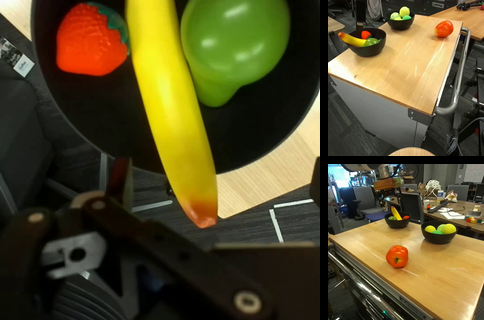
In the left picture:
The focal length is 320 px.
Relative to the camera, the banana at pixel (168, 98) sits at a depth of 0.216m.
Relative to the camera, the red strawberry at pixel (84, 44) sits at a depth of 0.193m.
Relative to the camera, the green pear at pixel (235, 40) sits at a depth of 0.177m.
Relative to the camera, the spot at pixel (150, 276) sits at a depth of 0.091m.
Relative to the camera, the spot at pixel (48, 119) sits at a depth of 1.416m.
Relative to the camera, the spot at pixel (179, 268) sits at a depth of 0.080m.
